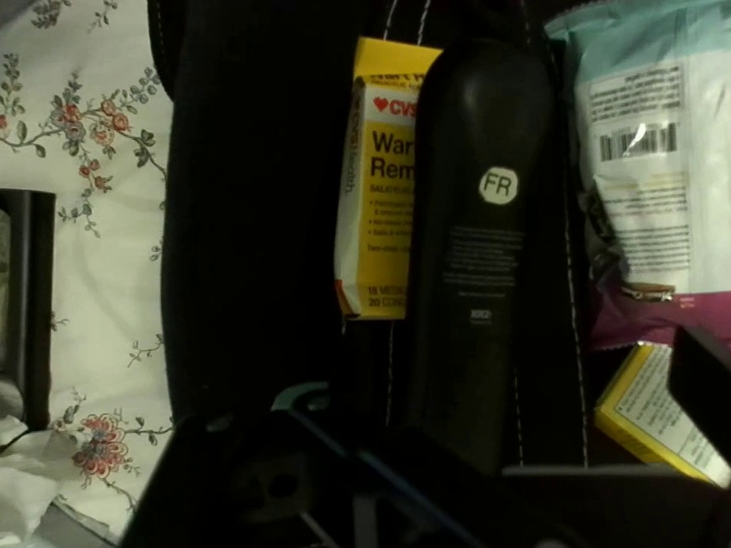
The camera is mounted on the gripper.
Q: Which image direction, left or right, takes a centred tool toward the barcode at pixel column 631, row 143?
a: right
b: left
A: a
Q: If someone accidentally deleted half the image and the barcode survived, which half went, right or left?
a: left
b: right
A: a
